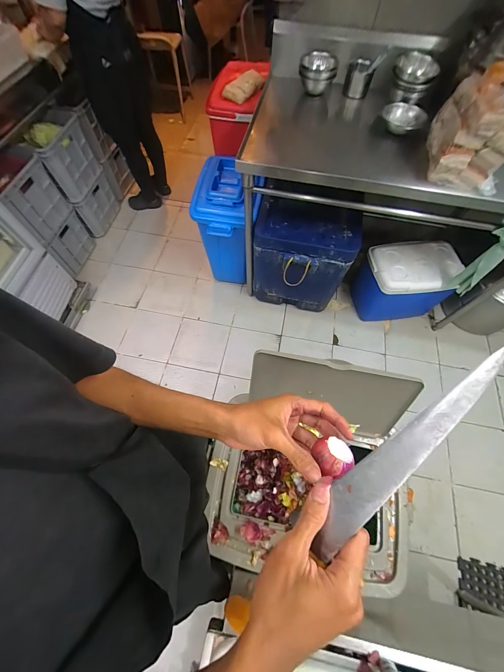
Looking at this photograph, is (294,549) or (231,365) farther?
(231,365)

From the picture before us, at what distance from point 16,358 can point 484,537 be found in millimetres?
1718

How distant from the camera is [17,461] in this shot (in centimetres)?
17.1

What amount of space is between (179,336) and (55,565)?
1.380 meters

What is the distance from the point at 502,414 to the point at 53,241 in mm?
2590

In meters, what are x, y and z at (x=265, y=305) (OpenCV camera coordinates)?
(0.084, -0.185, 1.605)

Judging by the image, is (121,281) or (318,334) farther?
(121,281)

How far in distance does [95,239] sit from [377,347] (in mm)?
1936

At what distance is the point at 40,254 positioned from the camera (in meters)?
1.328

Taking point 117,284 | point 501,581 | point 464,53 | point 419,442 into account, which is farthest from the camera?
point 117,284

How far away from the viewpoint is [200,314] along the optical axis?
1594 millimetres

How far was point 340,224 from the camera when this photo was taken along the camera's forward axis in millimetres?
1143

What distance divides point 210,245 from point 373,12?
1.082 metres

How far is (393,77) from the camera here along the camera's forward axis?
3.460ft

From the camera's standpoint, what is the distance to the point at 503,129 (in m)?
0.741

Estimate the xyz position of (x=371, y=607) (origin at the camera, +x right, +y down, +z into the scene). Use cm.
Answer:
(25.3, 57.4, 56.0)

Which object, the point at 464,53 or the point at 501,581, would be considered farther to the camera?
the point at 501,581

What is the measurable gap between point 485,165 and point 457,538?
142.6 centimetres

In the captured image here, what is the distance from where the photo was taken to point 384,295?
133.5 centimetres

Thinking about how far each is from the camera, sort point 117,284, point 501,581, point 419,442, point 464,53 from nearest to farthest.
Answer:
point 419,442
point 464,53
point 501,581
point 117,284

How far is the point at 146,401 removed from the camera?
35.0cm

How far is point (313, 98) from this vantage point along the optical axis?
45.11 inches

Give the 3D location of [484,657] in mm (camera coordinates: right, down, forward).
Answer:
(392, 543, 448)
